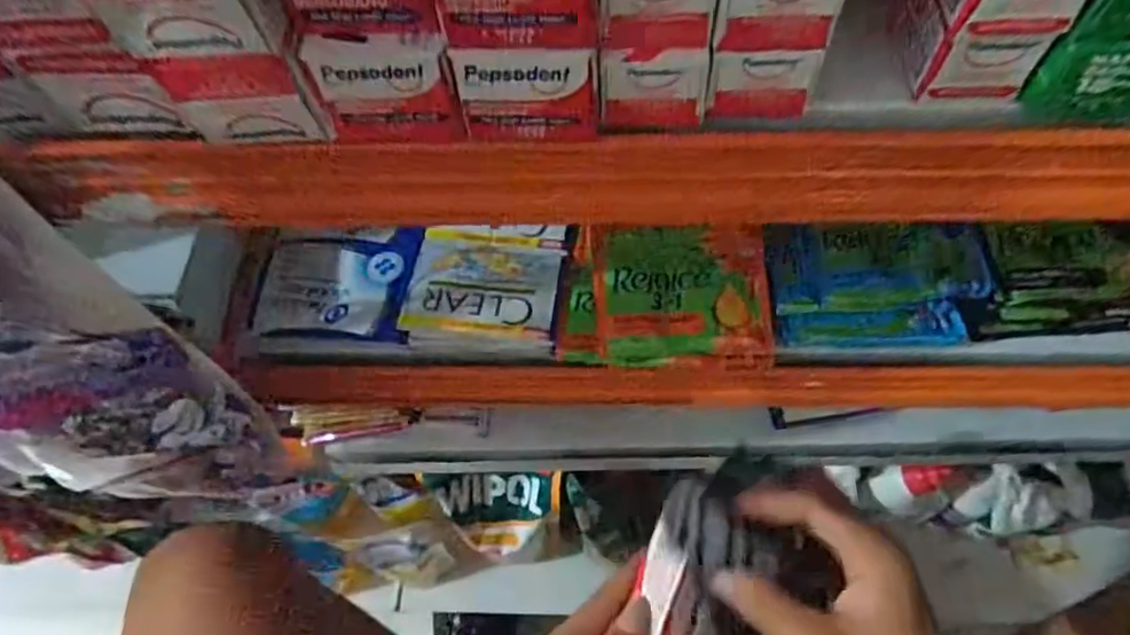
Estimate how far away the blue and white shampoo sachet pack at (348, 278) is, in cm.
41.7
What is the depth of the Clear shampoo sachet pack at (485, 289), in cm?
40.8
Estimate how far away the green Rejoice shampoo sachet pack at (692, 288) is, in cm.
37.4
